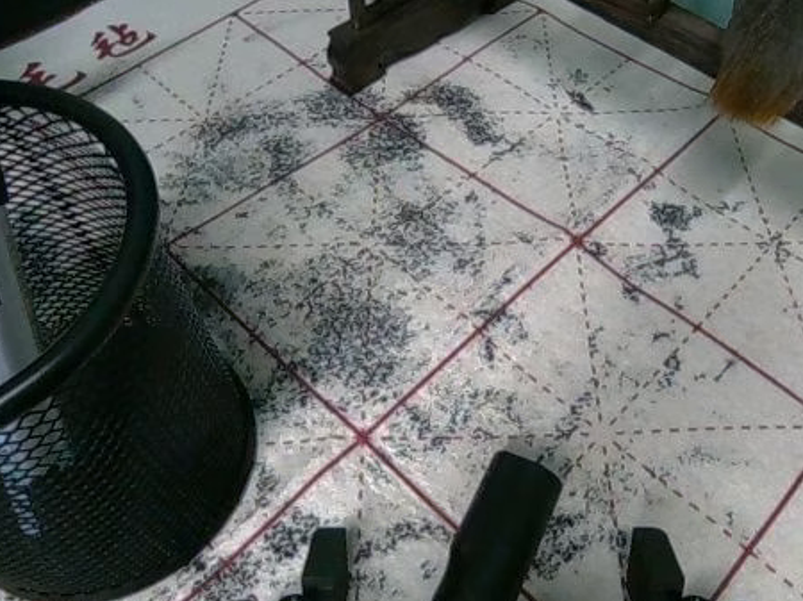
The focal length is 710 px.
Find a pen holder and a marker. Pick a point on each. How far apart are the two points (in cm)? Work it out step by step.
Pen holder: at (61, 434), depth: about 12.2 cm
Marker: at (486, 580), depth: about 16.7 cm
Offset in the image plane: about 8.7 cm
Depth offset = 16.7 - 12.2 = 4.5 cm
Distance = sqrt(offset in the image plane^2 + depth offset^2) = sqrt(8.7^2 + 4.5^2) = 9.8 cm
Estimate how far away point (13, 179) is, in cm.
16.3
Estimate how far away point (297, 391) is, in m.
0.21
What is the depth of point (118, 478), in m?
0.14
